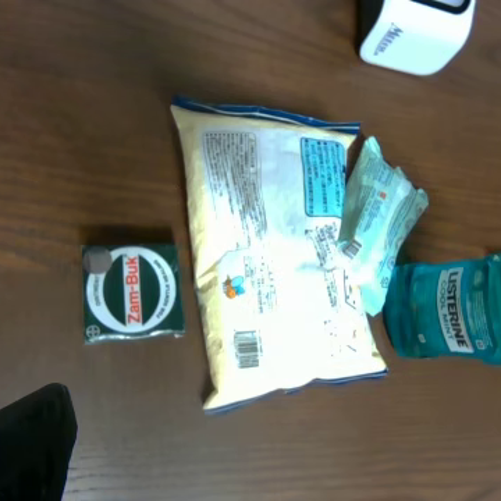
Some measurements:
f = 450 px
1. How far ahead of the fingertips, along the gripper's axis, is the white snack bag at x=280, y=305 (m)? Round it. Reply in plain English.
Something like 0.19 metres.
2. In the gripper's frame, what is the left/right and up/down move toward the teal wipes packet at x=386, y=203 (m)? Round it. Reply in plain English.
Shift 0.08 metres to the right and 0.05 metres down.
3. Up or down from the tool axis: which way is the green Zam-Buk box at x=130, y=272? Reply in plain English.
In the end effector's frame, the vertical direction toward the green Zam-Buk box at x=130, y=272 is down.
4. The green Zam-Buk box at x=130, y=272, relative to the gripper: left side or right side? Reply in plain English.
Left, judging by the image.
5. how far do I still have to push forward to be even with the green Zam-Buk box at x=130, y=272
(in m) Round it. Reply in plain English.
Estimated 0.19 metres.
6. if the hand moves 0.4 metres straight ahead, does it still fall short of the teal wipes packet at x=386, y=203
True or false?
false
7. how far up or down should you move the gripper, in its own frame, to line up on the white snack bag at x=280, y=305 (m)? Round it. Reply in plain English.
For the arm to point straight at the white snack bag at x=280, y=305, its up/down shift in the gripper frame is 0.10 metres down.
